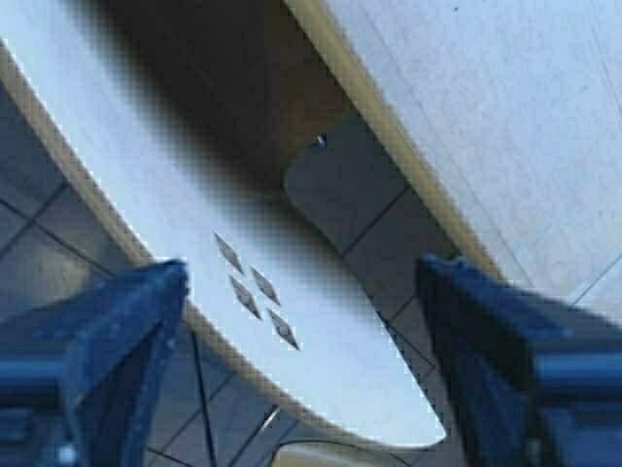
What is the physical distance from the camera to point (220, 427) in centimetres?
149.8

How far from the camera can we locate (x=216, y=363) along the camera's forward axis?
1.385m

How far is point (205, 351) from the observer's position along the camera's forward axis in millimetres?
1365

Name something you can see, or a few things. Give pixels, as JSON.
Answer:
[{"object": "backrest", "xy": [293, 311]}]

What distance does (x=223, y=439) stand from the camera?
1516 mm
